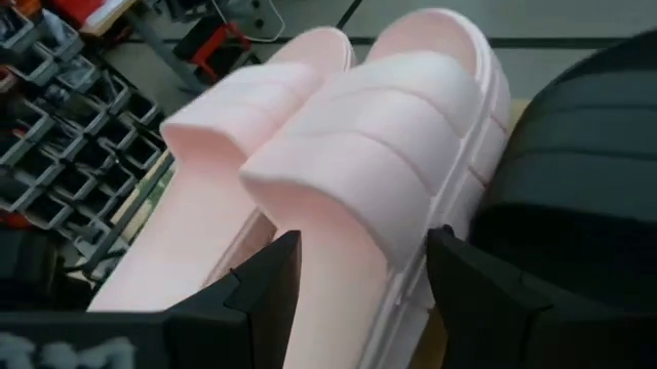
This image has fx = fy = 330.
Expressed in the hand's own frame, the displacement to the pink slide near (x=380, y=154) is 7 mm to the right, 25 mm up and 20 mm forward.
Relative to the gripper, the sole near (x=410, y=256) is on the right.
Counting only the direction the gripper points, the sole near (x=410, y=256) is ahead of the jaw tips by 6 mm.
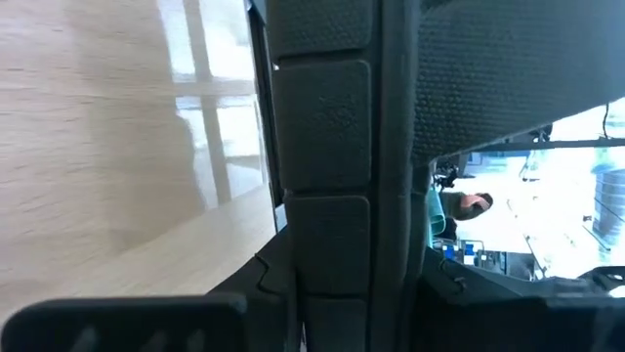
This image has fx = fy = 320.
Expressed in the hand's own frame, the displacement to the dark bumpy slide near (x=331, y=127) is 7 mm to the left, 44 mm up and 36 mm back.
